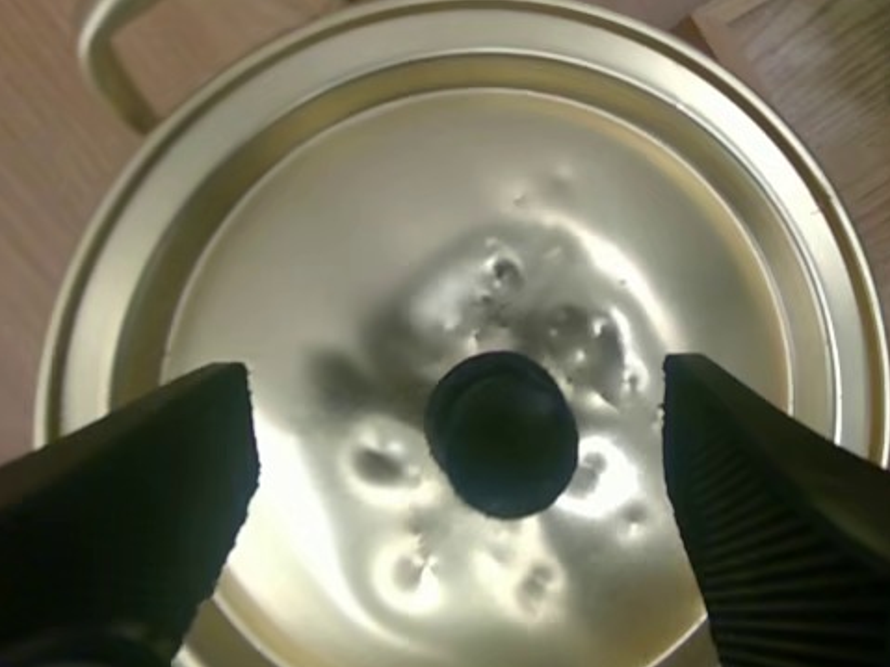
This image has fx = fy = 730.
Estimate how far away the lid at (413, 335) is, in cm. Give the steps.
Real span ≈ 16.7 cm
Edge pixels: (51, 334), (881, 338)
Span in the image = √((881 − 51)² + (338 − 334)²) = 830 px
Depth = focal length × real span / span in the image = 730 × 16.7 / 830 = 14.7 cm
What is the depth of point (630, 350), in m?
0.15
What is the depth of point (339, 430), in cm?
14.0
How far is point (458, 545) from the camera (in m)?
0.14
